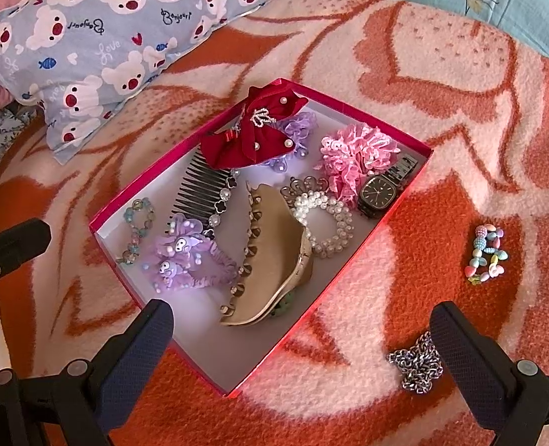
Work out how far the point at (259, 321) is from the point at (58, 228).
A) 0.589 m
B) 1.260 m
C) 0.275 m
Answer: C)
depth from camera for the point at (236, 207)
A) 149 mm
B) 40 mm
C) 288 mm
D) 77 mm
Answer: C)
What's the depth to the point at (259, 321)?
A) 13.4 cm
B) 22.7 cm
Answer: B)
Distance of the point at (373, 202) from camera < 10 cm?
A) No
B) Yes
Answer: A)
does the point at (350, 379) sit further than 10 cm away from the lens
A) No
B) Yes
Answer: B)
